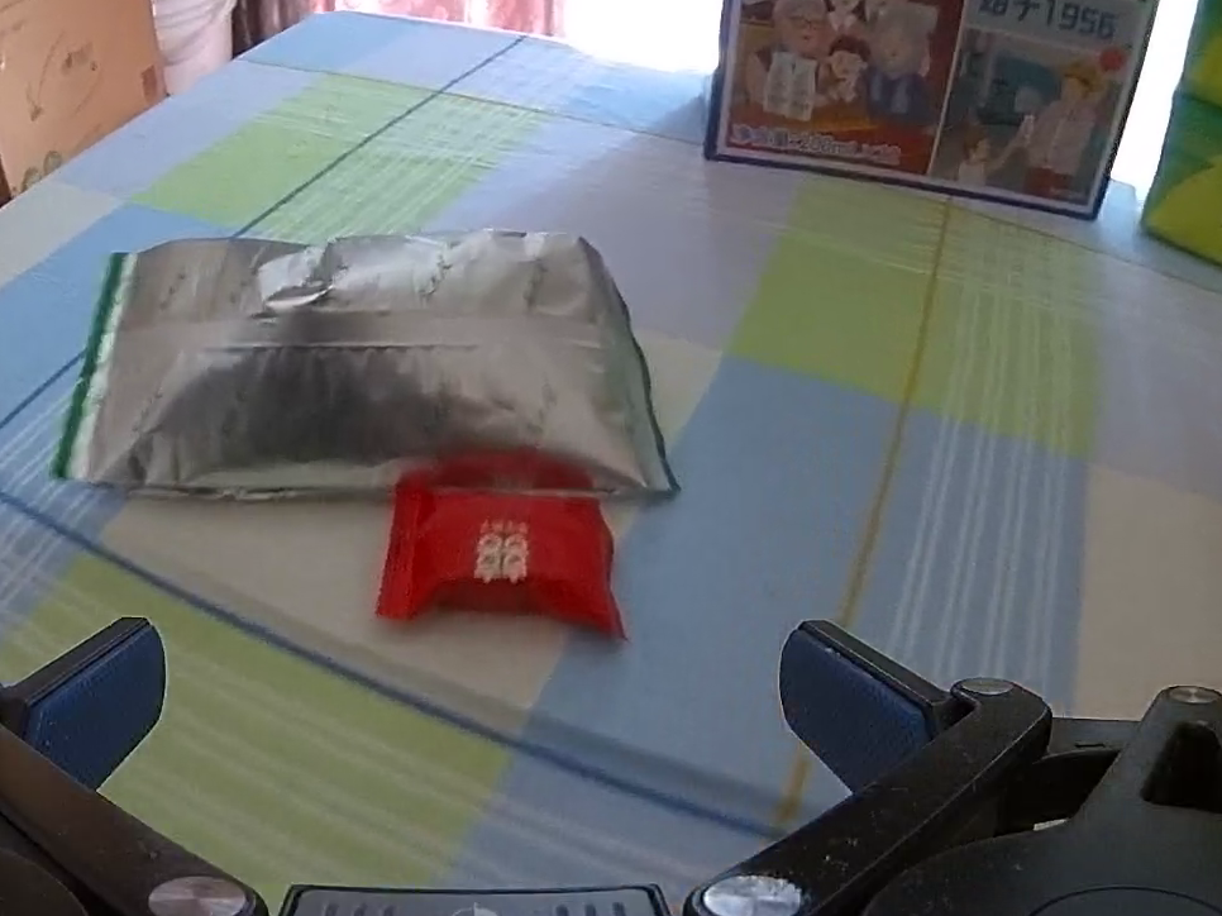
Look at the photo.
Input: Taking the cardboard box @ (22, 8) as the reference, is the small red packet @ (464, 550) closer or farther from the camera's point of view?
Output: closer
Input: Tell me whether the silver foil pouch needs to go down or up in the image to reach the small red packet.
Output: down
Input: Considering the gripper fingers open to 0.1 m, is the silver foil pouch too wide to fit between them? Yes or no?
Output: no
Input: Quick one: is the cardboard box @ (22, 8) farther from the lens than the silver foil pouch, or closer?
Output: farther
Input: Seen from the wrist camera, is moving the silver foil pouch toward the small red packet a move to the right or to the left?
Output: right
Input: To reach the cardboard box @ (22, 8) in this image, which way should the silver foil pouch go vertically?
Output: up
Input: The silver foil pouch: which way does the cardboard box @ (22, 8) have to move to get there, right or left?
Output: right
